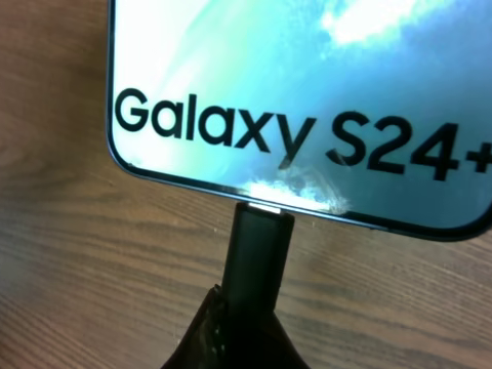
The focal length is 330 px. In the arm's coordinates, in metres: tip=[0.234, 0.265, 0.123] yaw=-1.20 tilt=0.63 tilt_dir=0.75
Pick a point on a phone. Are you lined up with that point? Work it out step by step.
Phone: pixel (343, 111)
Where the gripper would land if lowered vertically: (297, 265)
Gap right in the image: about 0.029 m
Gap up in the image: about 0.040 m
Image right, in the arm's axes = (cos(yaw), sin(yaw)) = (cos(-1.20), sin(-1.20)) = (0.362, -0.932)
Image up, in the arm's axes = (-sin(yaw), cos(yaw)) = (0.932, 0.362)
Move = gap right * image right + gap up * image up = 0.029 * (0.362, -0.932) + 0.040 * (0.932, 0.362) = (0.048, -0.013) m
Goal = tip + move = (0.234, 0.265) + (0.048, -0.013) = (0.282, 0.252) m
Distance to move = sqrt(0.048^2 + (-0.013)^2) = 0.050 m
Lined up (within 0.02 m)? 0.050 >= 0.02, so no
